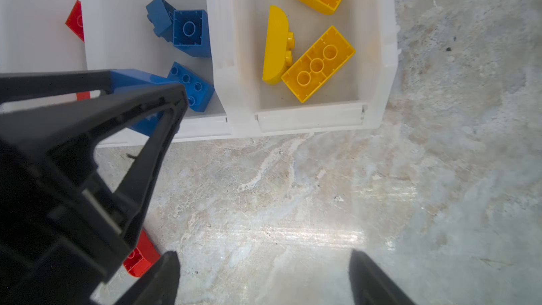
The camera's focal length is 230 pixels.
Please give the horizontal and the vertical move that line up the jaws with the yellow lego at (331, 50).
=> 57 mm right; 60 mm up
Is the studded blue brick at (199, 89) further left than the gripper is? (Y/N)
=> Y
fingertips to the red lego at (143, 256) under 100 mm? (Y/N)
=> N
